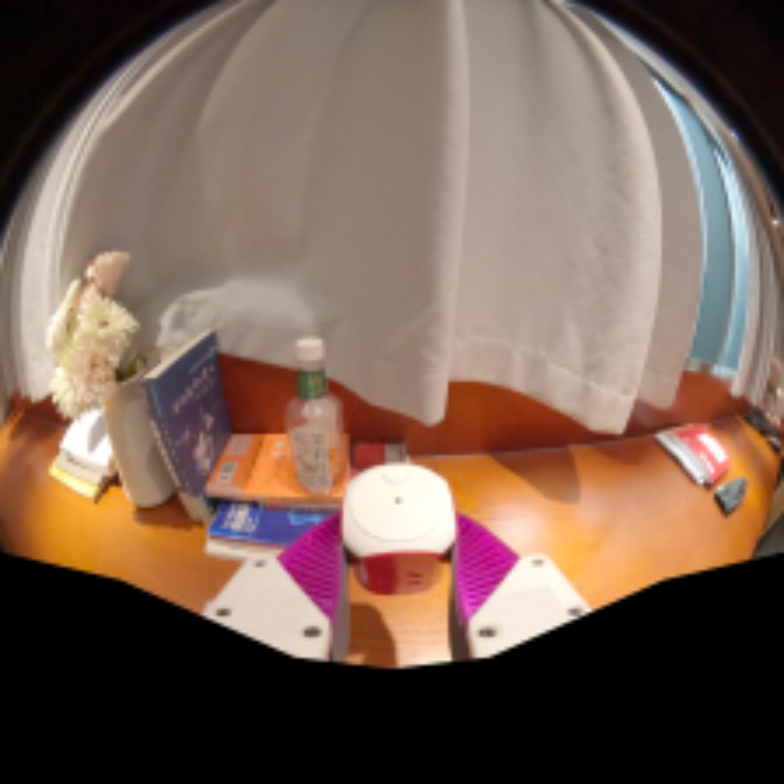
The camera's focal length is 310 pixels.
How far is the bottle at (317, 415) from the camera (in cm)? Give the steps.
Real span ≈ 6.0 cm
Endpoints: (287, 418), (339, 414)
Span in the image = √((339 − 287)² + (418 − 414)²) = 52 px
Depth = focal length × real span ÷ span in the image = 310 × 6.0 ÷ 52 = 35.8 cm
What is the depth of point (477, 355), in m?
0.454
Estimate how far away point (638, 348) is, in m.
0.286
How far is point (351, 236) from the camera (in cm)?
35.2
